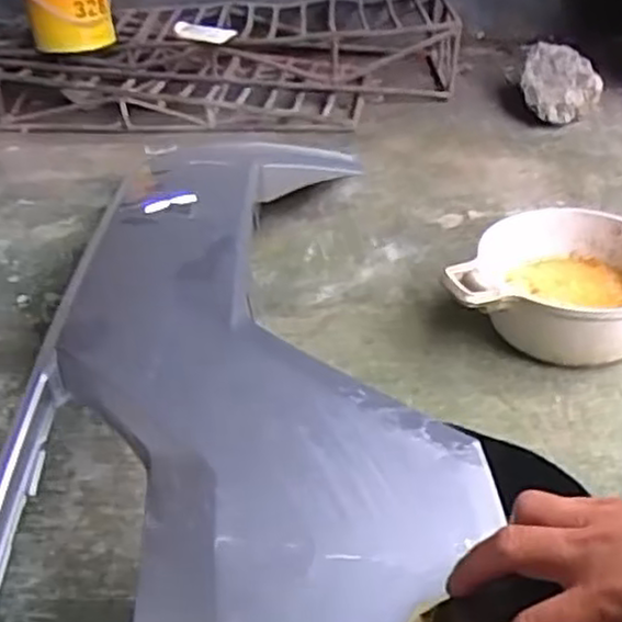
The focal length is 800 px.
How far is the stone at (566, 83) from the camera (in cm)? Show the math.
Edge pixels: (518, 84), (604, 84)
Real size ≈ 17.5 cm
Size in the image = 604 − 518 = 86 px
Depth = focal length × real size / size in the image = 800 × 17.5 / 86 = 162.8 cm
